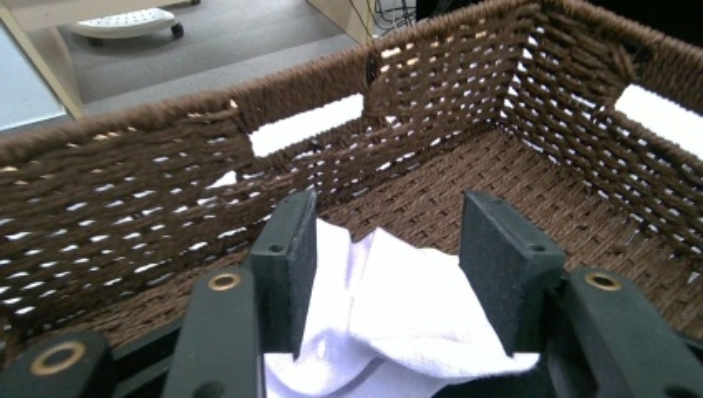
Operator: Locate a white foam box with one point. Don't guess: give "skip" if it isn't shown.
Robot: skip
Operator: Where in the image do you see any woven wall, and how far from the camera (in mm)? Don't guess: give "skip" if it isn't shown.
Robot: (125, 216), 187 mm
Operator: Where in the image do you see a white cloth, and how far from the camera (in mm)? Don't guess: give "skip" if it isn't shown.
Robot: (390, 315), 171 mm
